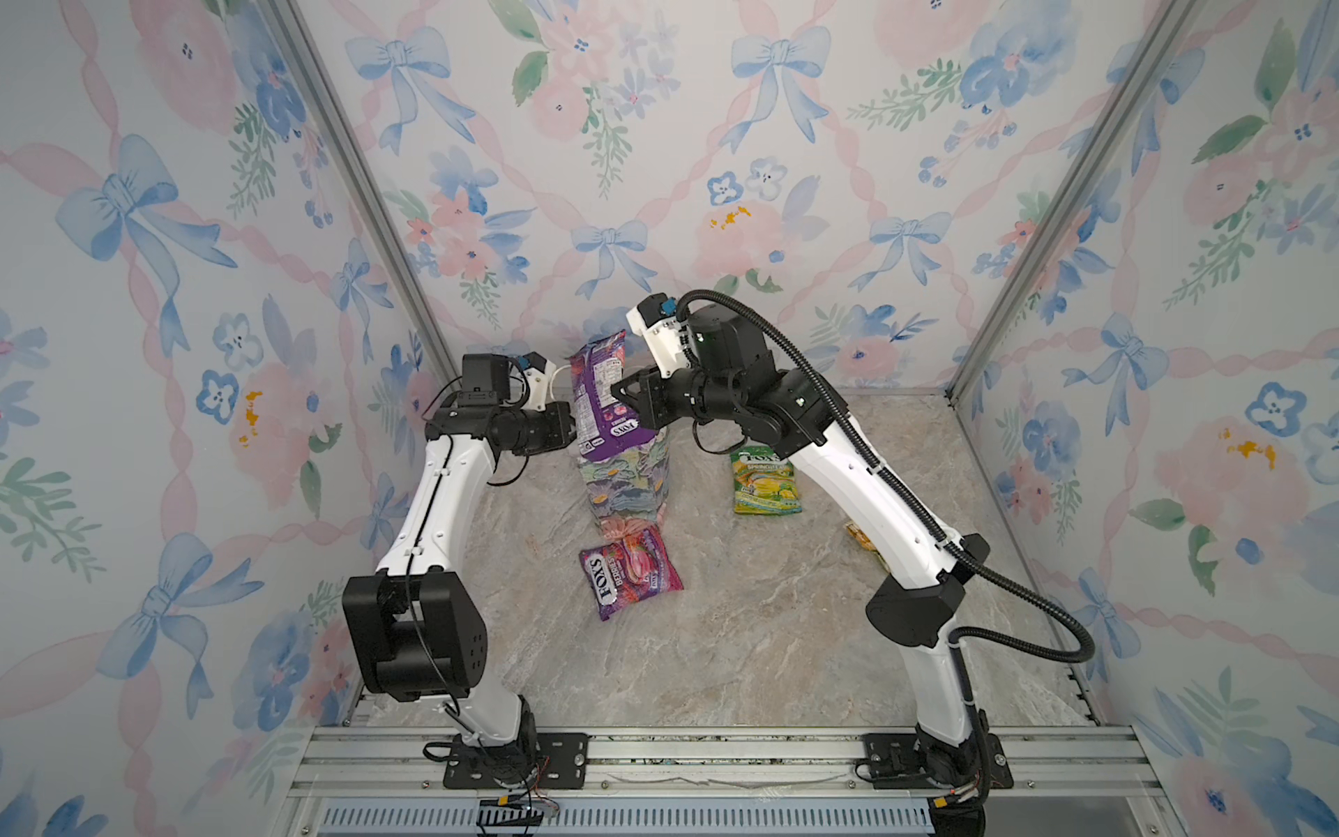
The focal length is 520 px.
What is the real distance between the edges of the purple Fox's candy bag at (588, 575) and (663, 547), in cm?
14.2
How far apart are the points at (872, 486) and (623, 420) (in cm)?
33.0
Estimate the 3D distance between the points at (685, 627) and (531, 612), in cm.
26.7
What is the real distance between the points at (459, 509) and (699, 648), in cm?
51.1
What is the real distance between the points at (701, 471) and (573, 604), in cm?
36.9
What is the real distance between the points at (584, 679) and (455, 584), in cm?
46.5
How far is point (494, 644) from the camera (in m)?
0.864
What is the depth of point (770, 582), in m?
0.935
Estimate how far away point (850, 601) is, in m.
0.913
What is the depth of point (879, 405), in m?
1.216
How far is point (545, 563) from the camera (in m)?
0.956
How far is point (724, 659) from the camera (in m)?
0.850
